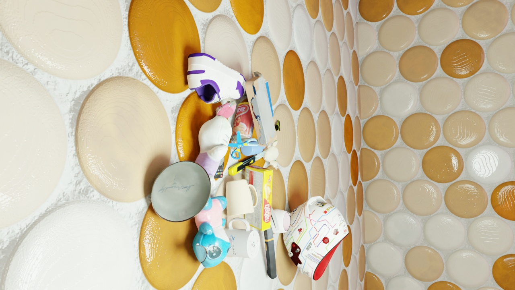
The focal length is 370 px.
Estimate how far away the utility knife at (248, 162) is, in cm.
125.6
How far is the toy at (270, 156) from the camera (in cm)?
139.0
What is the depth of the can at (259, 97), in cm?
128.5
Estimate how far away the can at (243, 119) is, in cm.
119.7
